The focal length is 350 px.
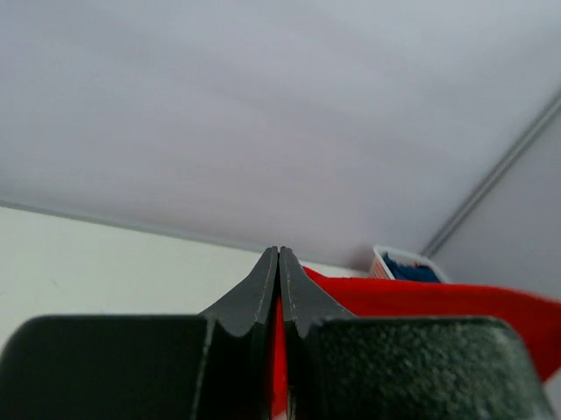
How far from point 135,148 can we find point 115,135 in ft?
0.145

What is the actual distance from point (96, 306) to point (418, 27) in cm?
79.5

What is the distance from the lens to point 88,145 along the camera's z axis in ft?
2.206

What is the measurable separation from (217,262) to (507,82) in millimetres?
801

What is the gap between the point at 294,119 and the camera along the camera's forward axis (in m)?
0.738

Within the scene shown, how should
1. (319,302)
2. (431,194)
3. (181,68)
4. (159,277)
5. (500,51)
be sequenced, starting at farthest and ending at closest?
(431,194), (500,51), (159,277), (181,68), (319,302)

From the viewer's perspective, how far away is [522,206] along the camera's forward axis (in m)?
0.899

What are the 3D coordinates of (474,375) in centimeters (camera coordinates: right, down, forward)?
(1.7, 1.4, 2.9)

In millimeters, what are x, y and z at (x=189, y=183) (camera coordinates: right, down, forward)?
(-208, -72, 773)

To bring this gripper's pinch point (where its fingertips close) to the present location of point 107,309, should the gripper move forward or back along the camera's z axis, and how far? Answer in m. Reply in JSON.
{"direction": "forward", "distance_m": 0.436}

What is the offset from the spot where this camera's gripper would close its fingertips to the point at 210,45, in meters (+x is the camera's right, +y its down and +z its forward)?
(-0.127, -0.322, 0.465)

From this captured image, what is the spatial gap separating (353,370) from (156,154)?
74.9cm

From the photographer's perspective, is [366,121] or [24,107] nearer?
[24,107]

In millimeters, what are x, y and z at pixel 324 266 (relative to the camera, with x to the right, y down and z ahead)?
(124, 149, 1005)

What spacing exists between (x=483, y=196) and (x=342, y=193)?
44.5 centimetres

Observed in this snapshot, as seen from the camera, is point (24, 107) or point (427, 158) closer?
point (24, 107)

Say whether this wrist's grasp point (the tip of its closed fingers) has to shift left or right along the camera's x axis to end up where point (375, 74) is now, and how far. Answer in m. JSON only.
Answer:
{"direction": "right", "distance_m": 0.198}

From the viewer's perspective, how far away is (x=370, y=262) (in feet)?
3.565

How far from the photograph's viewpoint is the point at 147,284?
66.1 cm

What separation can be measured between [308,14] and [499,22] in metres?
0.415

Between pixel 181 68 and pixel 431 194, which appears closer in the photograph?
pixel 181 68

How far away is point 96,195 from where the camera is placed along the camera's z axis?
74.1 cm

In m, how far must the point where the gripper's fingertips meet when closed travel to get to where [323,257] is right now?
0.889

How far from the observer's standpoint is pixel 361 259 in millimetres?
1070

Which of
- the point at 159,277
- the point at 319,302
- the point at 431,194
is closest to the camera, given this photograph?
the point at 319,302

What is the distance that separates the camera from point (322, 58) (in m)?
0.672

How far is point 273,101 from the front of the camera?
2.308 feet
